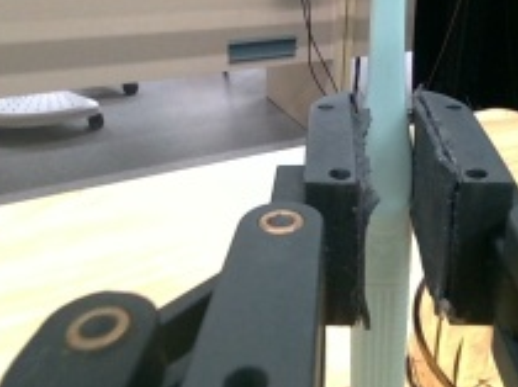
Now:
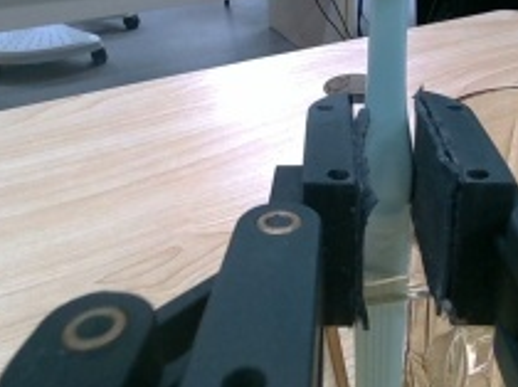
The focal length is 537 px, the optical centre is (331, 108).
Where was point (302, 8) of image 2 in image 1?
[299, 82]
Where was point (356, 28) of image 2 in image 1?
hidden
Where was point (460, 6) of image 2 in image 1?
[453, 86]
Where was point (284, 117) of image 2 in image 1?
hidden
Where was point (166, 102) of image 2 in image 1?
[167, 201]
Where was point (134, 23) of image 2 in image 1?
[133, 88]
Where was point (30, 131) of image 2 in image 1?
[33, 230]
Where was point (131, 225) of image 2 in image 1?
hidden
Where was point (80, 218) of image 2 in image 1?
hidden
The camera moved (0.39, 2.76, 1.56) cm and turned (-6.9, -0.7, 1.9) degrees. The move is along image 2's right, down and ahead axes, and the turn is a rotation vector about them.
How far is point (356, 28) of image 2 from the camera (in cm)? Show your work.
In image 1: hidden, so can't triangulate
Depth by eye ≈ 173.1 cm
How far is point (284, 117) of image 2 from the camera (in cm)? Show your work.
In image 1: hidden, so can't triangulate
Depth by eye ≈ 35.5 cm
